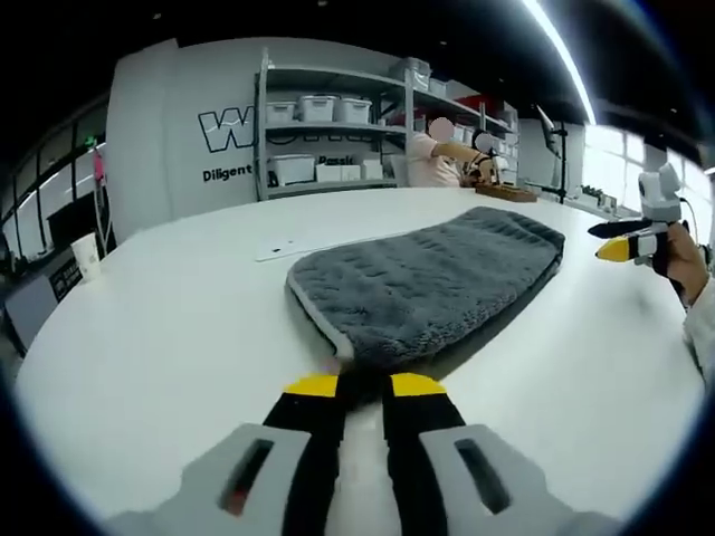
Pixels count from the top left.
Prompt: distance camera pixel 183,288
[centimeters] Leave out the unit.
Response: 21.9

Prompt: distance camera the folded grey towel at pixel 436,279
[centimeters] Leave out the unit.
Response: 18.3

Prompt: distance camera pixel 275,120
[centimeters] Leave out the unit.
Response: 168.4

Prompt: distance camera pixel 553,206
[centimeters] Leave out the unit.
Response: 101.7

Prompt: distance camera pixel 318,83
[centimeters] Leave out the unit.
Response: 187.8

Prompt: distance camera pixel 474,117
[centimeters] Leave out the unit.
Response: 289.2

